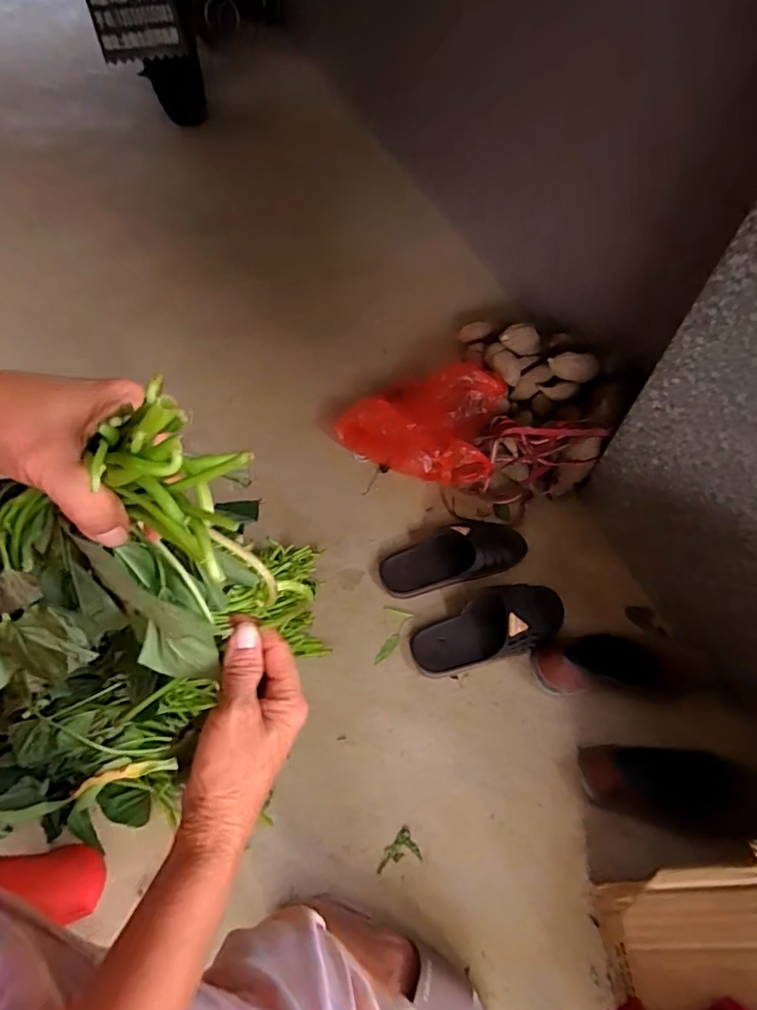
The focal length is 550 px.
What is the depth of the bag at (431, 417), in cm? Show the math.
Opposite edges: (340, 414), (502, 413)
Physical span parallel to the image plane ≈ 32.4 cm
Apparent span = √((502 − 340)² + (414 − 413)²) = 162 px
Distance from the camera = focal length × physical span ÷ apparent span = 550 × 32.4 ÷ 162 = 110.0 cm
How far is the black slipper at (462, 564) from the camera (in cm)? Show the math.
Opposite edges: (378, 576), (524, 538)
Physical span parallel to the image plane ≈ 25.9 cm
Apparent span = √((524 − 378)² + (576 − 538)²) = 151 px
Distance from the camera = focal length × physical span ÷ apparent span = 550 × 25.9 ÷ 151 = 94.3 cm
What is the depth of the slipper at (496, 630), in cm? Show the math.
Opposite edges: (409, 650), (563, 605)
Physical span parallel to the image plane ≈ 25.0 cm
Apparent span = √((563 − 409)² + (650 − 605)²) = 160 px
Distance from the camera = focal length × physical span ÷ apparent span = 550 × 25.0 ÷ 160 = 85.9 cm
